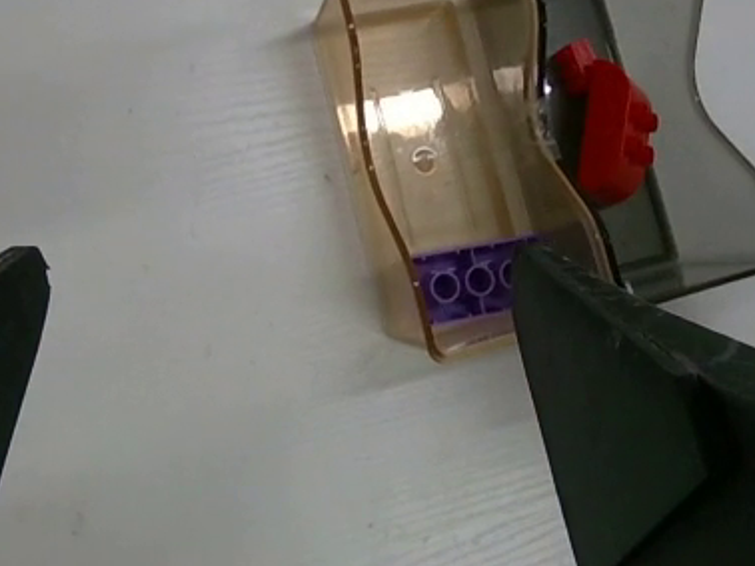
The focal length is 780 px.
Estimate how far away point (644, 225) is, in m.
0.378
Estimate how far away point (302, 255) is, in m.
0.347
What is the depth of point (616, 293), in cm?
11.4
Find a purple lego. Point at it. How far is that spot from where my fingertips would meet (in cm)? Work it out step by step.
Where the fingertips would meet: at (272, 262), depth ≈ 14.9 cm
Purple lego: at (464, 281), depth ≈ 33.4 cm
Forward = object depth - fingertip depth = 33.4 - 14.9 = 18.5 cm
Right of the fingertips ≈ 7.5 cm
Down from the fingertips ≈ 2.8 cm
Straight-line distance = √(forward² + right² + down²) = √(18.5² + 7.5² + 2.8²) = 20.2 cm
